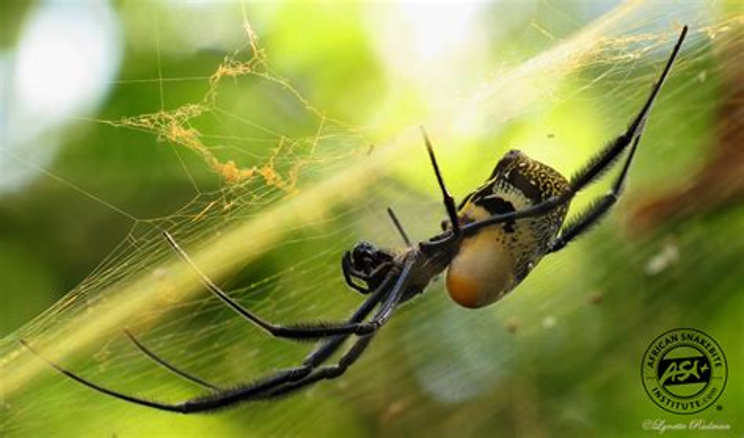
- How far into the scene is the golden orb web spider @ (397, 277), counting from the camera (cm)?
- 15.5 centimetres
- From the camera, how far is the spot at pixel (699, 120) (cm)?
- 17.4 centimetres
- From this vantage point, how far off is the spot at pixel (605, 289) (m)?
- 0.188 metres
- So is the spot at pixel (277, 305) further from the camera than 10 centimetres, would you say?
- yes
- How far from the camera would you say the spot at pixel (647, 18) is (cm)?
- 17.8 centimetres
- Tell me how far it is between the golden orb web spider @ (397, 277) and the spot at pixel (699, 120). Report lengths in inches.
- 1.9 inches
